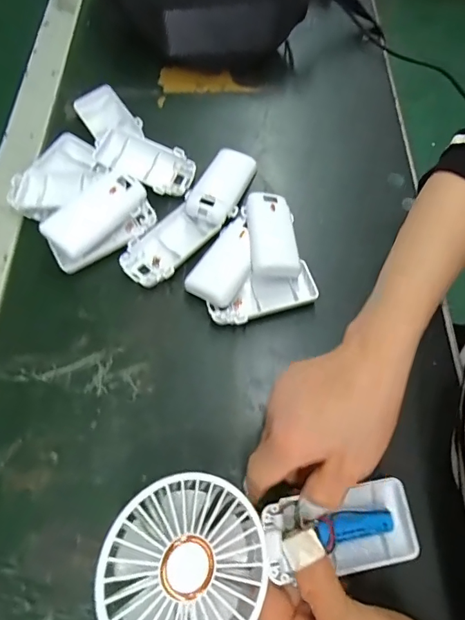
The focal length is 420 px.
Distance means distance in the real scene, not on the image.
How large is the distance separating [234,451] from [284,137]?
0.324m

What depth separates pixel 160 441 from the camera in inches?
13.42

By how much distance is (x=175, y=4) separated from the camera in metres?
0.447

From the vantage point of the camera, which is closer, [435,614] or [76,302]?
[435,614]

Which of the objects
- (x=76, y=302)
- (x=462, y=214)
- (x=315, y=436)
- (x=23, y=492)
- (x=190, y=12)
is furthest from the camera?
(x=190, y=12)

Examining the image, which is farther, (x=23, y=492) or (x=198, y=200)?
(x=198, y=200)

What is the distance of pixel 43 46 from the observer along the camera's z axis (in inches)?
20.15

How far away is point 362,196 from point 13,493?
0.392 meters

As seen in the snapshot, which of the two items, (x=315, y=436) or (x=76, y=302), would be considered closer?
(x=315, y=436)

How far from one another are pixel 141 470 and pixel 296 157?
0.332 meters

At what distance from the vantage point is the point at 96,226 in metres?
0.391

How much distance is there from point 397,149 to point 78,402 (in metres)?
0.404

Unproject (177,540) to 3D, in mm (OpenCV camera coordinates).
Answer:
(-27, 119, 240)

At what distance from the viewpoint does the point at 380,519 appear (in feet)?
0.895

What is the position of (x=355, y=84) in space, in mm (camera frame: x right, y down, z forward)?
(148, -273, 471)

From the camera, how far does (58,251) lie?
38.3cm

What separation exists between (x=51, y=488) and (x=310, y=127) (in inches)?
16.32

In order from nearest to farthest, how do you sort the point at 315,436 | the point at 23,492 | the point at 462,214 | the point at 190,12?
the point at 315,436 → the point at 462,214 → the point at 23,492 → the point at 190,12

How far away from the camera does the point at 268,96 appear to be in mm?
464

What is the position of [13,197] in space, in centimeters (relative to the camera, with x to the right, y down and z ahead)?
(-20.5, -10.8, 40.9)

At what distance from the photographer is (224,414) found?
0.350 m

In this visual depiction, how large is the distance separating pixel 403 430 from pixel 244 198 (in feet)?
0.827

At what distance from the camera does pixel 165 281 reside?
385mm
